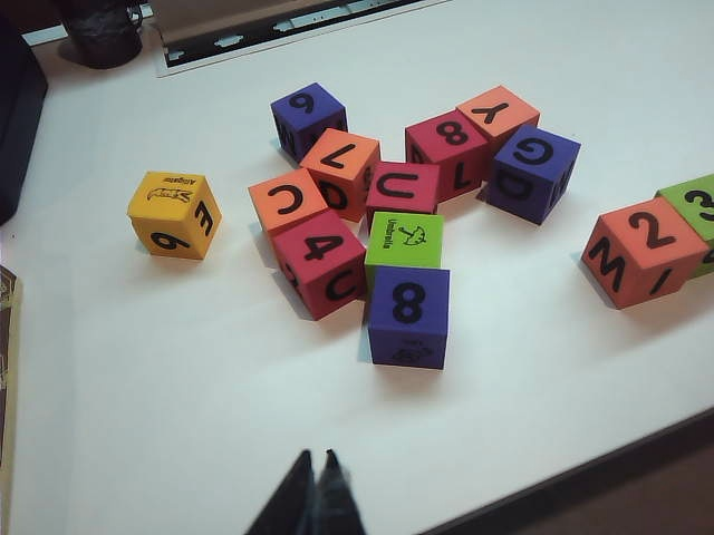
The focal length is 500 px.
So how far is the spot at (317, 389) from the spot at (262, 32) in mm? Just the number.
492

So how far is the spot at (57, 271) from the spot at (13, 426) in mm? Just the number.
136

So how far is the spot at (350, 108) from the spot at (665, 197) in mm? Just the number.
311

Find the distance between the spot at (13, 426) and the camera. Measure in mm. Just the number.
349

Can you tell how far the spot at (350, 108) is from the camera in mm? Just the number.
536

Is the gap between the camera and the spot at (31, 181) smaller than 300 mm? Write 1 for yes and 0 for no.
0

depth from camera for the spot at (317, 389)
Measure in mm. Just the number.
348

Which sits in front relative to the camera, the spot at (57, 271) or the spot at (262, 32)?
spot at (57, 271)

